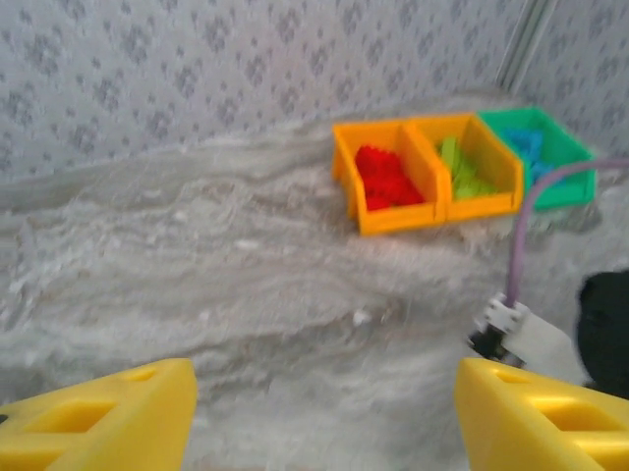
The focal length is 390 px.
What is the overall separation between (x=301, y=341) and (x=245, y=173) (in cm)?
30.4

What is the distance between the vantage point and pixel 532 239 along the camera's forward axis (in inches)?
21.43

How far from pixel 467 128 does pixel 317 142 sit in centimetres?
24.9

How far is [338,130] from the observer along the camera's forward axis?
0.569 metres

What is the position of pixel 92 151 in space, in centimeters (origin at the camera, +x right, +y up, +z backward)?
(-36.4, 13.6, -61.4)

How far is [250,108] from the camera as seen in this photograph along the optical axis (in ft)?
2.244

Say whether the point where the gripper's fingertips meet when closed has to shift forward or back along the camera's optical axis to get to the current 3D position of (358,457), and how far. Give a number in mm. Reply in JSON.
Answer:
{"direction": "forward", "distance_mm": 256}

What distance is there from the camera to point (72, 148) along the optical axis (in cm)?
59.8

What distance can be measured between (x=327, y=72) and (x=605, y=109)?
0.548 m

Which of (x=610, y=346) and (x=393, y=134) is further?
(x=393, y=134)

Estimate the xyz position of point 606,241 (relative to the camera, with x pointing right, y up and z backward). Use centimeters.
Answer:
(41.4, -0.8, -54.8)

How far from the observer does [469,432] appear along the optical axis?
8.5 cm

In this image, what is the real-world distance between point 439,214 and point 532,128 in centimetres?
28.1

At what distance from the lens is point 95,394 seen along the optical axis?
71 mm

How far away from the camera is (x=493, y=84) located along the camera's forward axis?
2.876 feet

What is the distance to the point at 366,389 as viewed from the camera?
0.392 m

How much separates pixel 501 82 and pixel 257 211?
70.8 cm

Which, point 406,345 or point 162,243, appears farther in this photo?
point 162,243

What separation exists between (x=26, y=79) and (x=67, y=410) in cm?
61.2

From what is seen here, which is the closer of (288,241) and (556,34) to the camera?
(288,241)

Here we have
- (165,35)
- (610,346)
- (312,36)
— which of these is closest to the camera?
(610,346)

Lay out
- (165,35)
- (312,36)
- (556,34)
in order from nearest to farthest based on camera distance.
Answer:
(165,35)
(312,36)
(556,34)

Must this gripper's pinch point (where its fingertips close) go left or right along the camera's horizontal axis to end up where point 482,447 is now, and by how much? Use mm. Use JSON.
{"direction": "right", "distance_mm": 32}

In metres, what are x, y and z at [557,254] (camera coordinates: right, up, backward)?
(0.329, -0.026, -0.528)

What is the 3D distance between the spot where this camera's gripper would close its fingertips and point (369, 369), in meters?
0.335

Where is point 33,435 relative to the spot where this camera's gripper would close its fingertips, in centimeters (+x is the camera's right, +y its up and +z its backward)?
(-4.5, 0.4, 3.4)

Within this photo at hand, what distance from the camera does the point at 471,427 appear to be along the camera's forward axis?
0.084 m
